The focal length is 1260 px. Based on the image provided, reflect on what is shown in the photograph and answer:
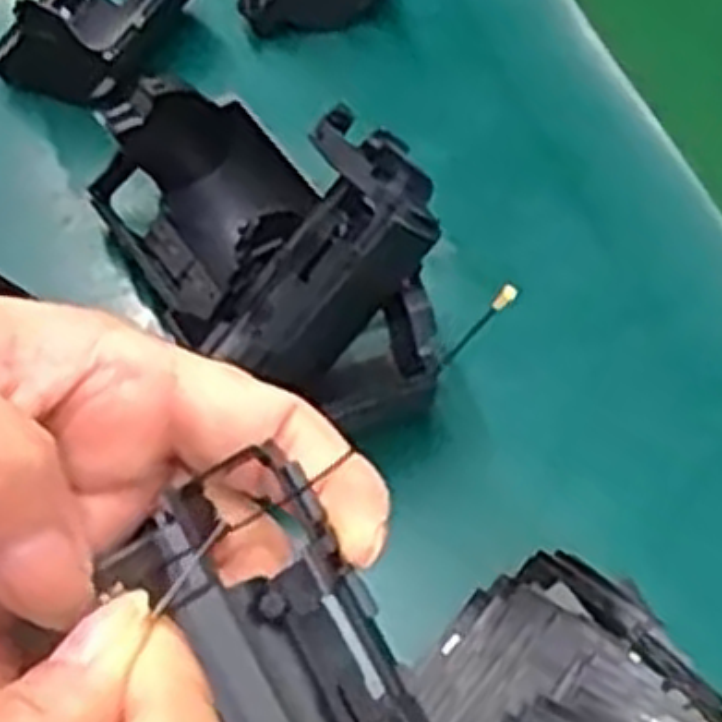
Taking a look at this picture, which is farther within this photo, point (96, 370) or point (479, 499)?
point (479, 499)

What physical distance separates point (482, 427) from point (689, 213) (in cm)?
10.2

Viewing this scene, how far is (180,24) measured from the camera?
0.470 metres

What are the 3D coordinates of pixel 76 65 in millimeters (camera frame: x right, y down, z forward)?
(-93, -97, 426)

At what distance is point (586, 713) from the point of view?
281 mm

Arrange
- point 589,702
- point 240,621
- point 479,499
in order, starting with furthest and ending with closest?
point 479,499 → point 589,702 → point 240,621

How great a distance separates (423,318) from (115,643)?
6.56 inches

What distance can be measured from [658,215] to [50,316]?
9.03 inches

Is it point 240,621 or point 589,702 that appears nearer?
point 240,621

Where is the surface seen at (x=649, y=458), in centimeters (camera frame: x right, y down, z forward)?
(8.1, 2.7, 34.7)

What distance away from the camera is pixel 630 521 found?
33.4cm

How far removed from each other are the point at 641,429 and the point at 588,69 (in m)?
0.146

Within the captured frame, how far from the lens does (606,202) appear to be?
0.404m

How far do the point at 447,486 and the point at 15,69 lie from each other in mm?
216

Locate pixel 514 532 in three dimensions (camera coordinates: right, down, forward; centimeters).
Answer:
(4.1, 4.6, 33.5)

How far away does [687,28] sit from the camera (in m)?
0.490

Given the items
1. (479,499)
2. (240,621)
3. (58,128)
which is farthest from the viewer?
(58,128)

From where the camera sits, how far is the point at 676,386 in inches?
14.25

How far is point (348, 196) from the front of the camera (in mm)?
351

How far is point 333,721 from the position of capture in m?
0.207

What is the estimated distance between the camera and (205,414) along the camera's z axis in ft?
0.751

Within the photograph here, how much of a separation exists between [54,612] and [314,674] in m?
0.043
